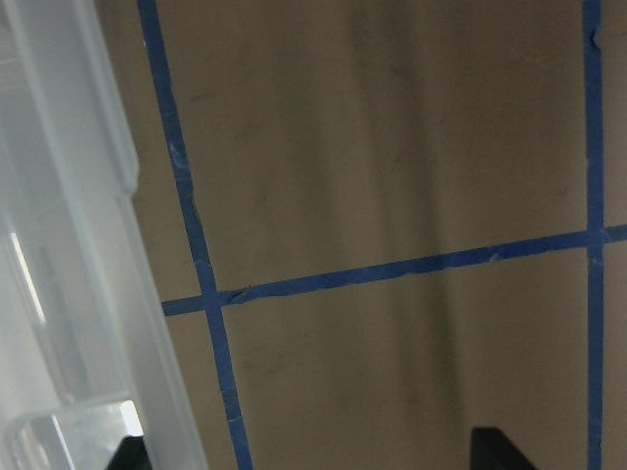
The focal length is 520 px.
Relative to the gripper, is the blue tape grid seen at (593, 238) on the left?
no
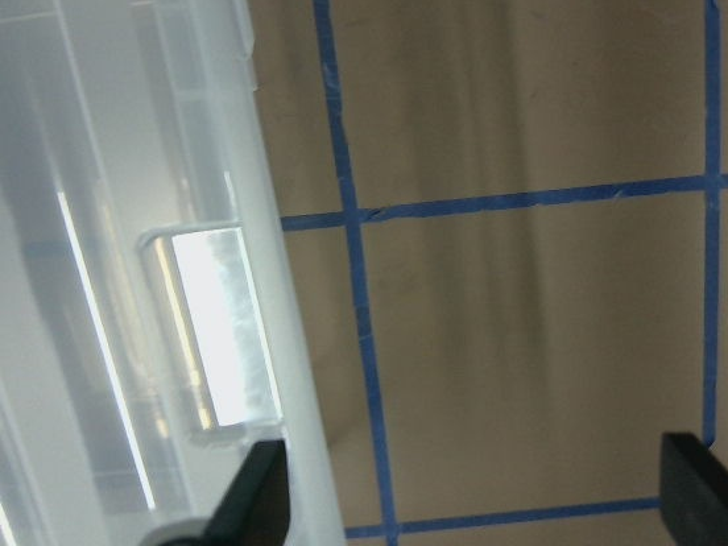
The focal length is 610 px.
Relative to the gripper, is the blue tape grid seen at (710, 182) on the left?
no
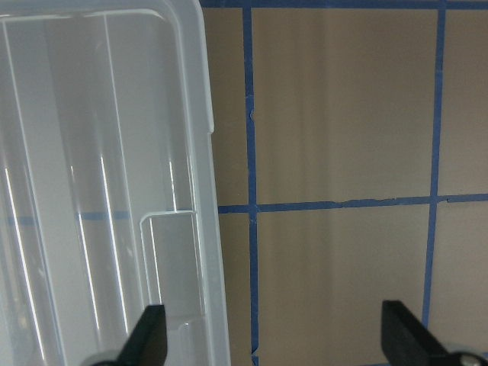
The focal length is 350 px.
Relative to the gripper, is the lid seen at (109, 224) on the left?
yes
